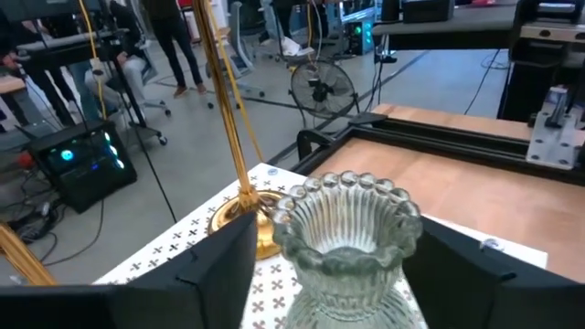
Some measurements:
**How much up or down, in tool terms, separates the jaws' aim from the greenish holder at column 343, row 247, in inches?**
Down 0.2 inches.

